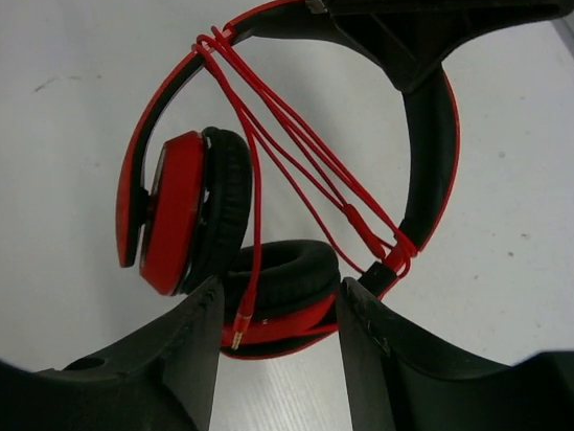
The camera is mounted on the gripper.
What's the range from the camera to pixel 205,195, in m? 0.191 m
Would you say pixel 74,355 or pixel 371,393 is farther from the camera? pixel 74,355
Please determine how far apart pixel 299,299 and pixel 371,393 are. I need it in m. 0.116 m
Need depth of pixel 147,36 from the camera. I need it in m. 0.415 m
